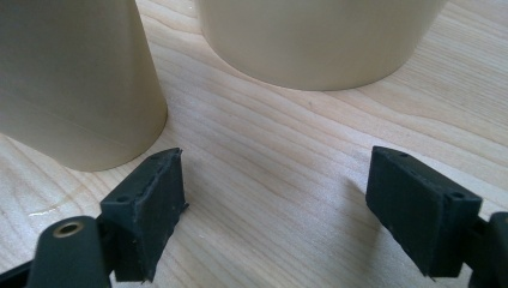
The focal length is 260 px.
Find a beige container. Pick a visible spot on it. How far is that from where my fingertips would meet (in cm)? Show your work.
Where the fingertips would meet: pixel (274, 159), depth ≈ 11.2 cm
Beige container: pixel (306, 45), depth ≈ 10.9 cm
Forward = object depth − fingertip depth = 10.9 − 11.2 = -0.3 cm
Right of the fingertips ≈ 1.3 cm
Down from the fingertips ≈ -4.8 cm
Total distance = √(forward² + right² + down²) = √((-0.3)² + 1.3² + (-4.8)²) = 5.0 cm
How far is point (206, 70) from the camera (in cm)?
13.9
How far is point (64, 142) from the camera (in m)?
0.09
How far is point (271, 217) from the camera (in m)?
0.10
